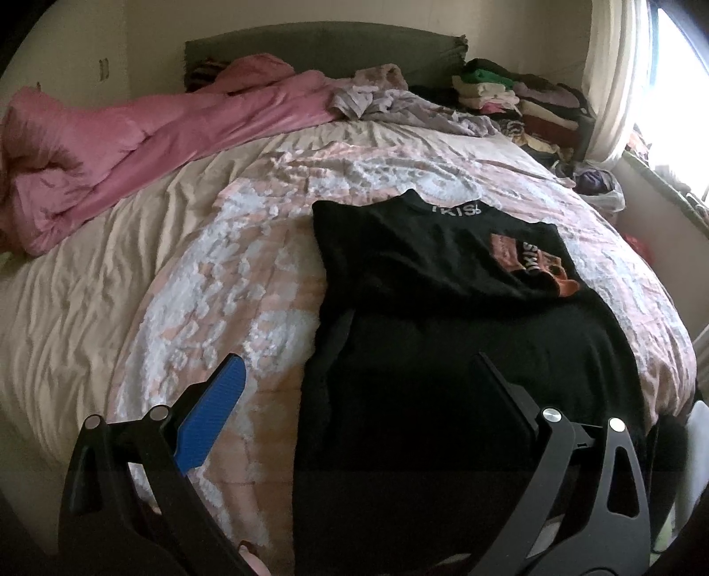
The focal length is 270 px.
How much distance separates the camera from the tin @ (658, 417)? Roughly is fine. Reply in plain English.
I don't see a tin.
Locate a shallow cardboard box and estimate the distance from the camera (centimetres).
I can't tell, because I don't see any shallow cardboard box.
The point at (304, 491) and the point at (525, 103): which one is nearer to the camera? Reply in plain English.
The point at (304, 491).
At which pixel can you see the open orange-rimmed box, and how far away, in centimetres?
I don't see any open orange-rimmed box in this image.
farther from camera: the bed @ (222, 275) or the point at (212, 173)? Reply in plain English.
The point at (212, 173) is further away.
